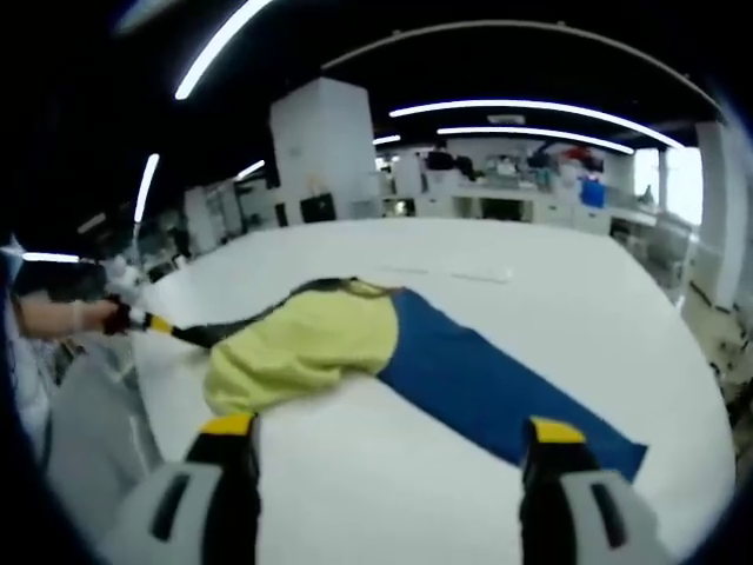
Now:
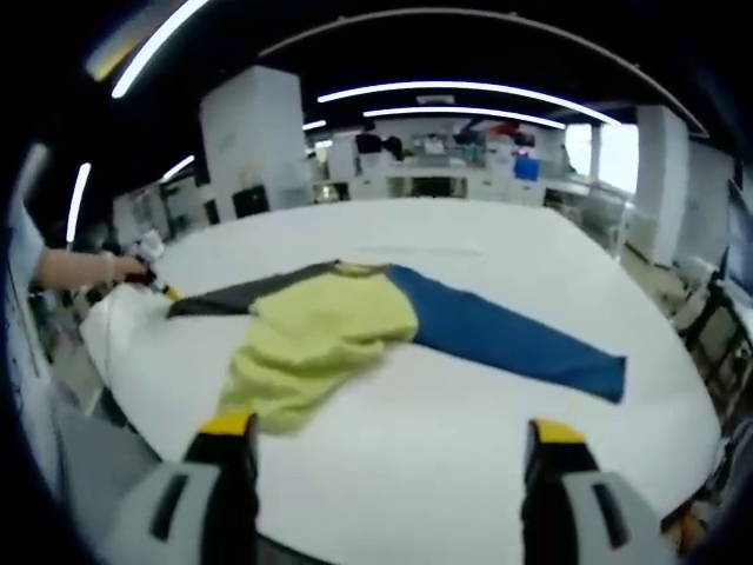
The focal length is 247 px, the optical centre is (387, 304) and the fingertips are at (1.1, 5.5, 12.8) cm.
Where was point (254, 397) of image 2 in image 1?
[219, 389]
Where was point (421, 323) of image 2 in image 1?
[394, 357]
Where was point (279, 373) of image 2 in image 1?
[241, 373]
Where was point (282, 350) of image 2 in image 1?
[249, 353]
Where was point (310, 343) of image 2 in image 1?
[274, 354]
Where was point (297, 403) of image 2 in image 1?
[242, 403]
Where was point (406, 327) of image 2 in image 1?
[374, 359]
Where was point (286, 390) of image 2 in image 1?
[240, 389]
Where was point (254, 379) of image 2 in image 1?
[220, 372]
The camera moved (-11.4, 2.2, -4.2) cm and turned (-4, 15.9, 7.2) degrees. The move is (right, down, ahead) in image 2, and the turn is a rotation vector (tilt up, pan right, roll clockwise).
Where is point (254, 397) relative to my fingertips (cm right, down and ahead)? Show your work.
Same point in image 1: (219, 389)
Lens distortion: too large to triangulate
Depth ~ 22.7 cm
Right of the camera ~ -14.4 cm
Down from the camera ~ 10.1 cm
From the fingertips = (right, down, depth) - fingertips = (-14.4, 10.1, 22.7) - (1.1, 5.5, 12.8) = (-15.5, 4.6, 9.9) cm
Between the fingers? no
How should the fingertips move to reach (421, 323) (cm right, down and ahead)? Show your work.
Same point in image 1: (394, 357)
Lens distortion: small
Corrected for the turn = (394, 357) rotated by (4, -15.9, -7.2) degrees = (330, 343)
Disparity in x = 330 - 421 = -91 px
Pixels from centre = 330 - 387 = -57 px
Depth = (focal length * move right - pixels from centre * move ahead) / disparity = (247 * (-11.4) - (-57) * (-4.2)) / (-91) = (-2815.8 - 239.4) / (-91) = -3055.2 / (-91) = 33.6 cm
Right of the camera ~ 4.8 cm
Down from the camera ~ 2.6 cm
From the fingertips = (right, down, depth) - fingertips = (4.8, 2.6, 33.6) - (1.1, 5.5, 12.8) = (3.7, -2.9, 20.8) cm
Between the fingers? no
